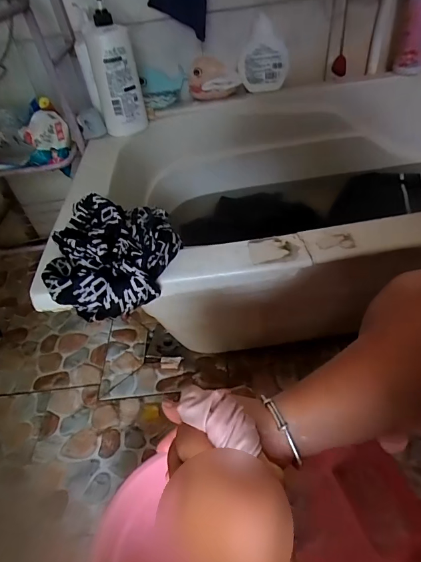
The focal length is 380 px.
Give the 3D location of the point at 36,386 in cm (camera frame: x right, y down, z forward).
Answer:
(-42.0, 25.4, 91.3)

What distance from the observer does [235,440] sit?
25.5 centimetres

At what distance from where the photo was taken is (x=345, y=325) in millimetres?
755

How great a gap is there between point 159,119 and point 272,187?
35.9 centimetres

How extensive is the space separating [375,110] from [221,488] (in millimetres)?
1056

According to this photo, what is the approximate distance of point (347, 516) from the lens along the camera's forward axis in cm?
50.2

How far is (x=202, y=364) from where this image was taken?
901mm

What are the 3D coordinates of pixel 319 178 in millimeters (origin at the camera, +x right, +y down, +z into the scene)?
(317, -298, 1096)

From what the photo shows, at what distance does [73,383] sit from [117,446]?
0.213 meters

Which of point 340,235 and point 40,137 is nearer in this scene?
point 340,235

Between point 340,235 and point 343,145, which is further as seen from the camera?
point 343,145

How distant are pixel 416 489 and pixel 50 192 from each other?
1209 millimetres

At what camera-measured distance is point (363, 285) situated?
0.640 metres

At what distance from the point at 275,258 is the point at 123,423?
518 mm

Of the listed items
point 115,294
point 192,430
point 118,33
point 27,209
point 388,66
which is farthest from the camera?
point 27,209

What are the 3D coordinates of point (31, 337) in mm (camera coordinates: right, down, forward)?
(-486, 154, 1030)

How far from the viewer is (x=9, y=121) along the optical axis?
0.950 meters

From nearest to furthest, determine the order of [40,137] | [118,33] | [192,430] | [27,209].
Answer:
[192,430] < [118,33] < [40,137] < [27,209]

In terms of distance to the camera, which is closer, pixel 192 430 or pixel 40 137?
pixel 192 430

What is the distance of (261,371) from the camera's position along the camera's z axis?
832mm

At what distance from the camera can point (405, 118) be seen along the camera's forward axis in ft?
3.361

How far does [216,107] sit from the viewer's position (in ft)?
3.349

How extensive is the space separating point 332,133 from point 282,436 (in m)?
0.911
